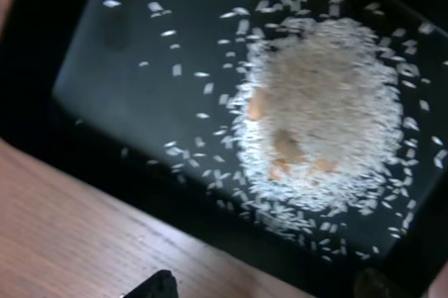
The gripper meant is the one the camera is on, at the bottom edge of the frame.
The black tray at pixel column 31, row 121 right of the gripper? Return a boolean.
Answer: false
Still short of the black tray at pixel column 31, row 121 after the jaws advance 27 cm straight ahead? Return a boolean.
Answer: false
